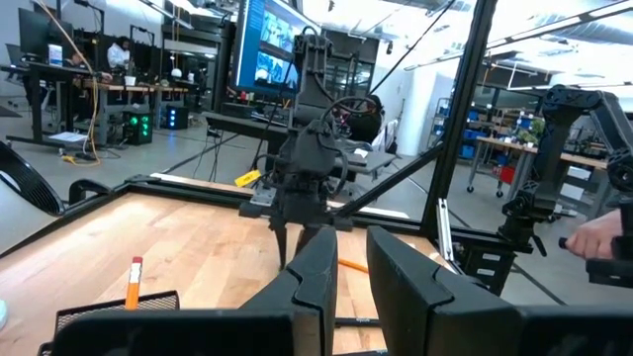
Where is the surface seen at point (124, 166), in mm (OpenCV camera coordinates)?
(-2122, -161, 3460)

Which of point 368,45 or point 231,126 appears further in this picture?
point 368,45

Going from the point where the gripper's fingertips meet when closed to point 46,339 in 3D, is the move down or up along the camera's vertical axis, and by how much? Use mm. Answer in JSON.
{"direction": "down", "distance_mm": 143}

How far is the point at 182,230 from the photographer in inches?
23.71

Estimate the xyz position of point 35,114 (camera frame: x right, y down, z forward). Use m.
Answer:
(-3.068, -0.726, 3.422)

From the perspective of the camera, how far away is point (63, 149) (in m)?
3.494

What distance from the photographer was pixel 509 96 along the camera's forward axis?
5.121 m

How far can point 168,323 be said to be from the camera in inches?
1.36

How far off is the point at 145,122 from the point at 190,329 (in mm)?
5139

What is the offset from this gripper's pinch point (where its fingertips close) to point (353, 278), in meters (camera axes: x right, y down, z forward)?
(0.049, 0.146, 0.437)

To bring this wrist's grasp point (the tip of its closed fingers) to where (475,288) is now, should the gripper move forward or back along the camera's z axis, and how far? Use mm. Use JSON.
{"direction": "back", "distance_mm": 46}

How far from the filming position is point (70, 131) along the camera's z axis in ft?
12.185

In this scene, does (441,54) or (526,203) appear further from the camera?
(441,54)

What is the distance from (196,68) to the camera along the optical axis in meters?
5.175

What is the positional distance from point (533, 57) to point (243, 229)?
229.82 inches

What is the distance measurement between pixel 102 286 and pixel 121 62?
4407 millimetres

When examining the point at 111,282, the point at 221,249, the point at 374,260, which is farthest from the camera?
the point at 221,249

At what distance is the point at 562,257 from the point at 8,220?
4.015 meters

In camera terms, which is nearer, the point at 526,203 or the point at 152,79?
the point at 526,203

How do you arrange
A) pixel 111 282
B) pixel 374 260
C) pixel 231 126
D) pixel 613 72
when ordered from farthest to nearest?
pixel 613 72
pixel 231 126
pixel 111 282
pixel 374 260

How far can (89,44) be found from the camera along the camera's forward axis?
3644 mm

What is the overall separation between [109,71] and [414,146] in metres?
4.310

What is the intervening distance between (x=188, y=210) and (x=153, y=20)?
5324mm

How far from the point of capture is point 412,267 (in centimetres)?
7.3

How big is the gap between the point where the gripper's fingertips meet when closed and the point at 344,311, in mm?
382

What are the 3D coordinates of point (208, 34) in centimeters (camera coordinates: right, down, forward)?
(-179.4, -238.4, 515.0)

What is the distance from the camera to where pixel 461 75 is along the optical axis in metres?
0.712
